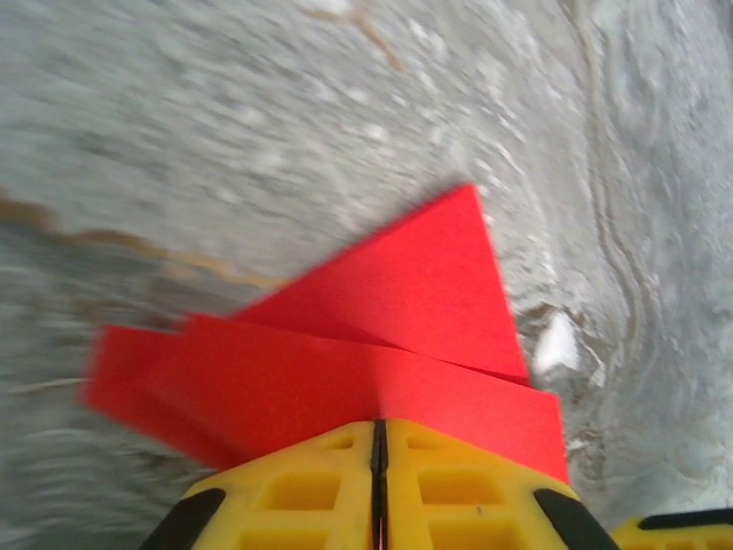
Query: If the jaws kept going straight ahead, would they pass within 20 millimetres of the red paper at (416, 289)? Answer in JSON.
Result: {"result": false}
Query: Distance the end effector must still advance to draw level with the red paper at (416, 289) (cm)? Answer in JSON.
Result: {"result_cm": 1.4}
